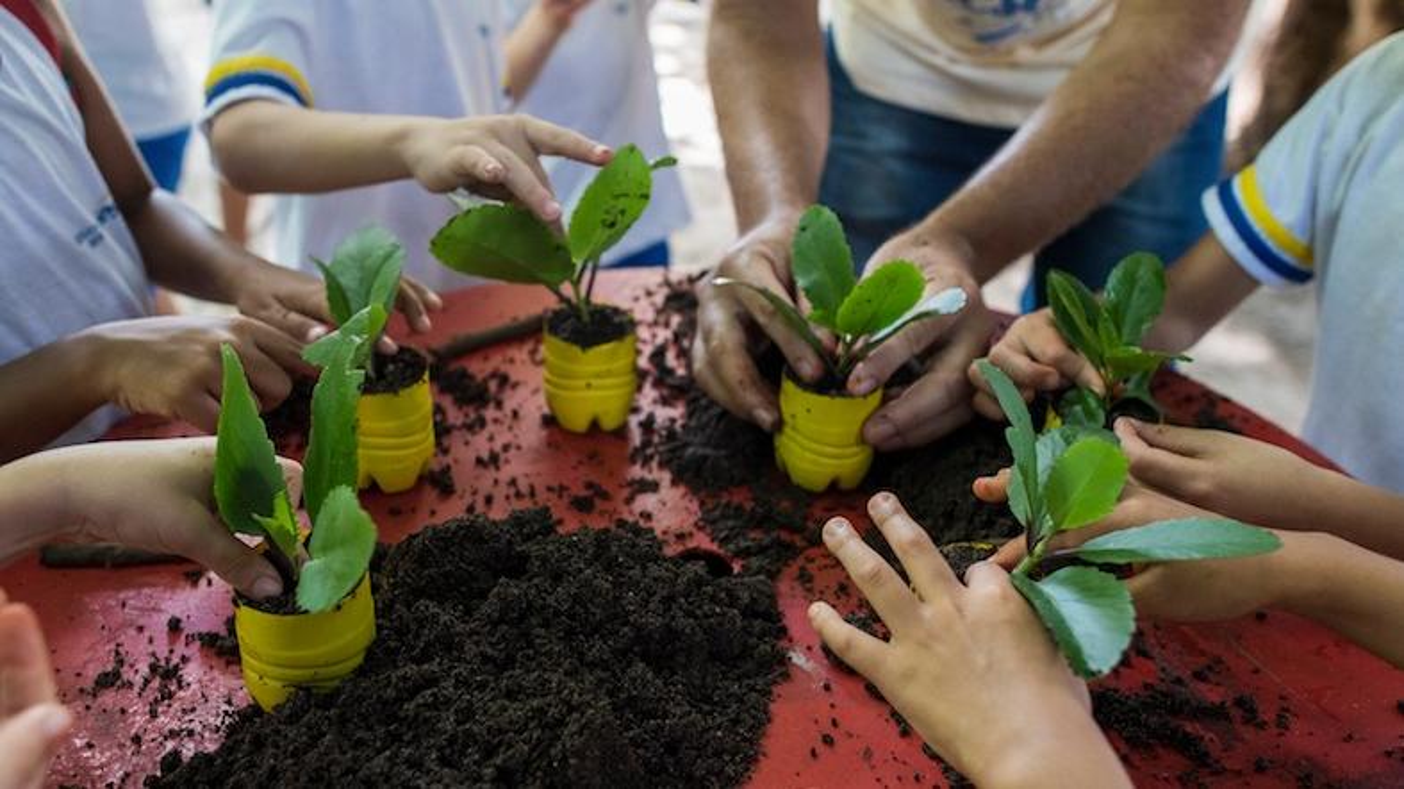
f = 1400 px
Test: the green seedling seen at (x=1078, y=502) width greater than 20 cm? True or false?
false

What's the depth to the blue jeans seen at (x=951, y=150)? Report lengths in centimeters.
121.2

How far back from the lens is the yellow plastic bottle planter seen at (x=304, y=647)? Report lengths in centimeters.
63.1

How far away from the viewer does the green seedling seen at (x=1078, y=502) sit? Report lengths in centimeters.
62.4

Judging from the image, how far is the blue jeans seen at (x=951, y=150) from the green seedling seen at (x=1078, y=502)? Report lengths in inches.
25.4

